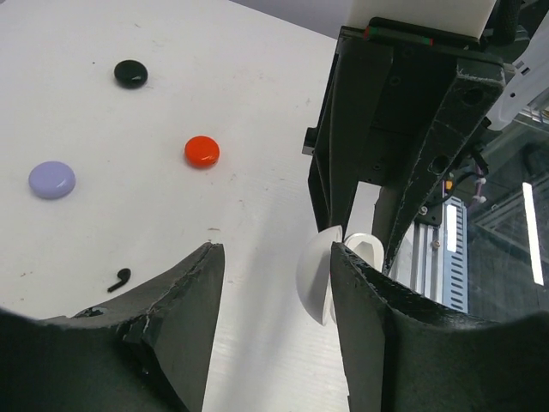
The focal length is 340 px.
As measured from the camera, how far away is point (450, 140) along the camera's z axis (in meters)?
0.154

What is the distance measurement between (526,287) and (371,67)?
1.729 feet

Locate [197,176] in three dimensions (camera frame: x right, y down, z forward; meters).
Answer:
(-0.108, -0.046, 0.473)

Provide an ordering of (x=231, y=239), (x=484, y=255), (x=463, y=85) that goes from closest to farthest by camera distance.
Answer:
(x=463, y=85) < (x=231, y=239) < (x=484, y=255)

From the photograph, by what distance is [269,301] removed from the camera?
1.352 feet

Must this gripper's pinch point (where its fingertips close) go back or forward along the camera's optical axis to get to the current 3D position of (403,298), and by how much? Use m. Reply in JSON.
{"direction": "back", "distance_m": 0.065}

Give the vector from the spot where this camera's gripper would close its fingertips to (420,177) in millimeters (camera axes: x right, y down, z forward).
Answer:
(71, -34, 14)

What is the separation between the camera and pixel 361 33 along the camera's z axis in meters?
0.147

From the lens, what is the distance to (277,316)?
1.332 feet

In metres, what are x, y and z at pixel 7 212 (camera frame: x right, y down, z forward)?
(-0.320, 0.004, 0.397)

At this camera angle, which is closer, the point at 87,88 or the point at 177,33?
the point at 87,88

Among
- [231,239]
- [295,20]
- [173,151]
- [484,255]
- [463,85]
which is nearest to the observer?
[463,85]

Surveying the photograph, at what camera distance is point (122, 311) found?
0.242 ft

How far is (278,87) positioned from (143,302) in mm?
559

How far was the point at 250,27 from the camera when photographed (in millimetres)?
651

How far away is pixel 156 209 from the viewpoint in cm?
43.7

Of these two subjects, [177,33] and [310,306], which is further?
[177,33]

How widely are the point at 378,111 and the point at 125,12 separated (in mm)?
616

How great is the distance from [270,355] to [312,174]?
0.823 feet

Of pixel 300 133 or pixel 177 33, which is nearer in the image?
pixel 300 133

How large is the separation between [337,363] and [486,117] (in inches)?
13.99

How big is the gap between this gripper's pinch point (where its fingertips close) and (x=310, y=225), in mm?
328

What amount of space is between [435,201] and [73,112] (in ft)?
1.846

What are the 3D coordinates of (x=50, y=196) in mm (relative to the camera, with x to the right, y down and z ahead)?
(-275, -16, 407)

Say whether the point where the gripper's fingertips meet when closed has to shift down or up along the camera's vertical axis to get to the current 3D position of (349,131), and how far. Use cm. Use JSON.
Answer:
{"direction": "up", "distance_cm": 5.5}

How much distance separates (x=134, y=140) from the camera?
47.9cm

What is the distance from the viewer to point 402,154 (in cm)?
18.8
